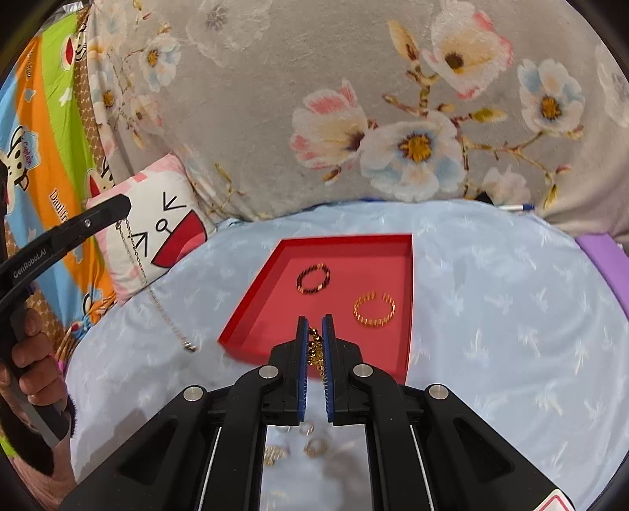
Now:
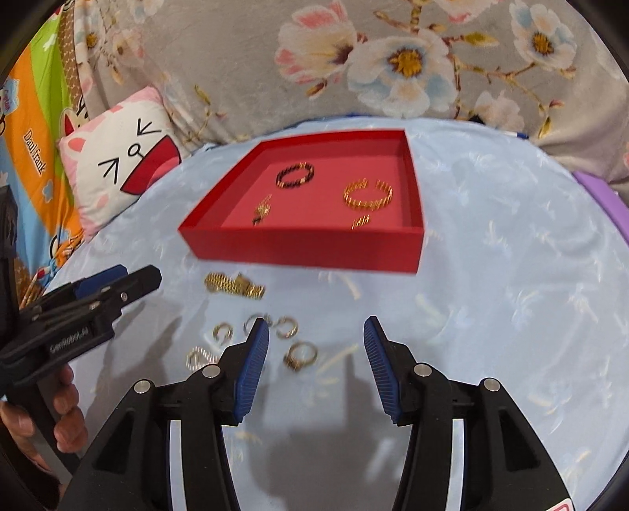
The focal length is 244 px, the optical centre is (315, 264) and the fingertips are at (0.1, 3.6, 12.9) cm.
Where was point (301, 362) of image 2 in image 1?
[316, 452]
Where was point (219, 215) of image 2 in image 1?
[249, 320]
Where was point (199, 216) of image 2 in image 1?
[233, 327]
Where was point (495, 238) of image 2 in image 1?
[479, 349]
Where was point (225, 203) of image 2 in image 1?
[253, 309]
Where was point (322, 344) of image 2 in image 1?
[331, 441]
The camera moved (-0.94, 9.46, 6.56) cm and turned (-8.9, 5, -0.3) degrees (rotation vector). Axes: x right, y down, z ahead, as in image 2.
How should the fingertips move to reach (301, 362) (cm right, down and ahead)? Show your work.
Same point in image 1: (316, 452)
Lens distortion: too large to triangulate
Depth by eye ≈ 16.3 cm
Right of the camera ≈ -1.0 cm
Down from the camera ≈ 7.0 cm
Offset = (right, down, depth) - fingertips = (-1.0, 7.0, 16.3) - (0.1, 3.6, 12.9) = (-1.1, 3.4, 3.4) cm
Between the fingers? no
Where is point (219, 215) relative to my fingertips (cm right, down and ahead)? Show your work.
Same point in image 1: (249, 320)
Lens distortion: too large to triangulate
Depth by eye ≈ 29.7 cm
Right of the camera ≈ -12.7 cm
Down from the camera ≈ -6.5 cm
Offset = (right, down, depth) - fingertips = (-12.7, -6.5, 29.7) - (0.1, 3.6, 12.9) = (-12.8, -10.1, 16.8) cm
Between the fingers? no
